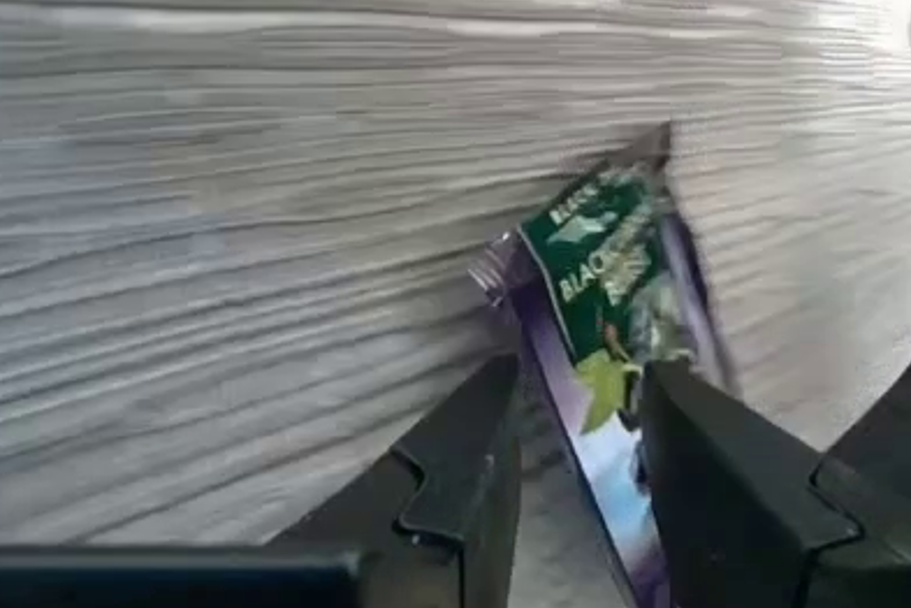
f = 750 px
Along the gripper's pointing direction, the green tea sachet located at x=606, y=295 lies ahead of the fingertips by 2.2 centimeters.
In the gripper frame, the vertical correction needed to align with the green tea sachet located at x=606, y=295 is 0.7 centimeters up.
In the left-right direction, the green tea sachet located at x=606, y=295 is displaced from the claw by 0.3 centimeters to the right.
